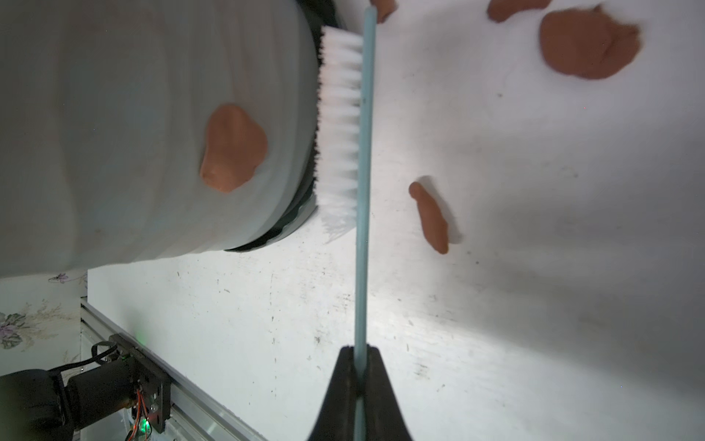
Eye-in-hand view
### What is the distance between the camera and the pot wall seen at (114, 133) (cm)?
8.7 centimeters

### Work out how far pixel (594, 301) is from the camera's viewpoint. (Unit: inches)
4.4 inches

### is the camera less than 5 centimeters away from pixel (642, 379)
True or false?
false

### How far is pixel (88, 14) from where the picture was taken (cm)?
7.7 centimeters

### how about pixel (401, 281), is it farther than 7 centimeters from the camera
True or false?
true

